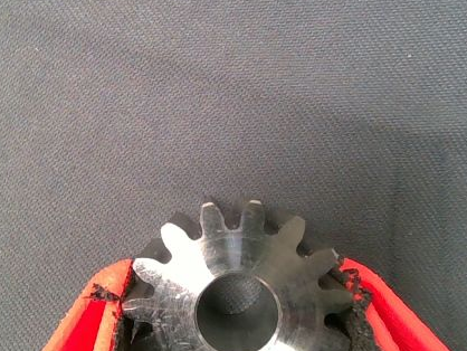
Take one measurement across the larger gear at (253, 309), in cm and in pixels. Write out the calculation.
Physical span ≈ 3.6 cm
Edge pixels: (138, 342), (329, 288)
Apparent span = √((329 - 138)² + (342 - 288)²) = 198 px
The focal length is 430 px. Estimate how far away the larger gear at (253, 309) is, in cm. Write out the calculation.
Depth = focal length × physical span / apparent span = 430 × 3.6 / 198 = 7.8 cm
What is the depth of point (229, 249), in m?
0.078
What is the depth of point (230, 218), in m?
0.106
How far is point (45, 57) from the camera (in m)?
0.109
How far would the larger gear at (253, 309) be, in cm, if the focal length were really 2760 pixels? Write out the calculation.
Depth = focal length × physical span / apparent span = 2760 × 3.6 / 198 = 50.2 cm
